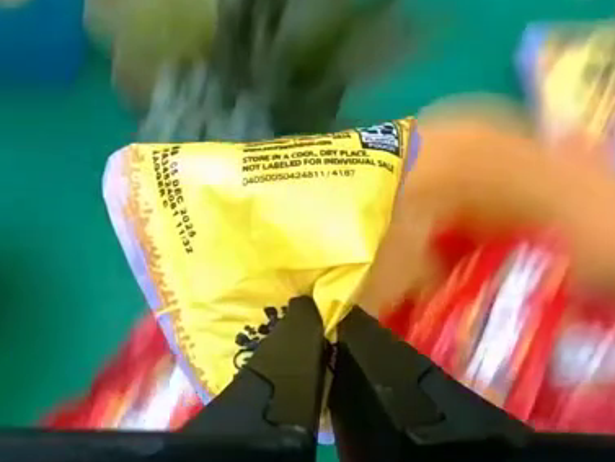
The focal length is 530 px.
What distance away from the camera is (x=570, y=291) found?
218 mm

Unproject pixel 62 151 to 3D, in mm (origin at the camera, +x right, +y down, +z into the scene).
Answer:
(-122, -40, 251)

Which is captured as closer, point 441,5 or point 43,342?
point 43,342

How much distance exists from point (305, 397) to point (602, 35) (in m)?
0.321

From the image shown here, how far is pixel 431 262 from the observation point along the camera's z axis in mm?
217

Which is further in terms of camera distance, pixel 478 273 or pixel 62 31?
pixel 62 31

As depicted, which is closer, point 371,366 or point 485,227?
point 371,366

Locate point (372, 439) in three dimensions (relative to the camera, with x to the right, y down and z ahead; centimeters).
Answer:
(0.8, 2.7, 6.9)

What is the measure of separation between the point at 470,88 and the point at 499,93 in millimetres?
15

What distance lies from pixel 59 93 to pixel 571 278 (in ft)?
0.842

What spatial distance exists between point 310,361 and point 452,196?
168 millimetres

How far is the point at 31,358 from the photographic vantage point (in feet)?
0.679

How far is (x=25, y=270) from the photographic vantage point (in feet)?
0.731

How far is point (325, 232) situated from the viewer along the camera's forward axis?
0.099m

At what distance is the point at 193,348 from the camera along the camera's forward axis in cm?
11.3

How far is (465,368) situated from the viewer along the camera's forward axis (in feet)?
0.669

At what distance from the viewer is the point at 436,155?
0.701 feet

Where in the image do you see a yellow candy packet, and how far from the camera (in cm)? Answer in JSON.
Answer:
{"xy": [256, 247], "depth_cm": 10.3}
